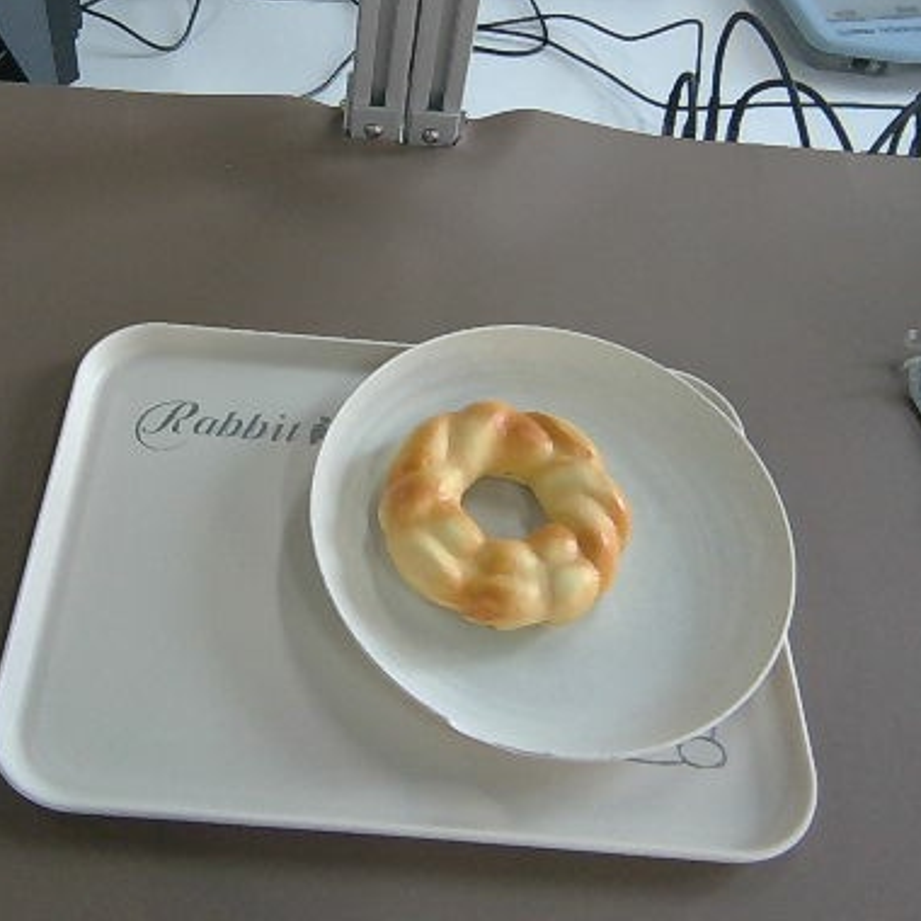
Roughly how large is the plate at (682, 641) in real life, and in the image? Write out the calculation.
Actual size ≈ 19.8 cm
Edges: (381, 368), (725, 713)
Size in pixels = √((725 - 381)² + (713 - 368)²) = 487 px
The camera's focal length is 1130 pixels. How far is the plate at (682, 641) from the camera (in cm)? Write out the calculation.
Distance = focal length · actual size / size in pixels = 1130 · 19.8 / 487 = 45.9 cm
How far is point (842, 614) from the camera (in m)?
0.477
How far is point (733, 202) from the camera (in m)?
0.635
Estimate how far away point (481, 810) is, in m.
0.411
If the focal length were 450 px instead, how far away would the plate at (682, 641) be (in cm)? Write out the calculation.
Distance = focal length · actual size / size in pixels = 450 · 19.8 / 487 = 18.3 cm
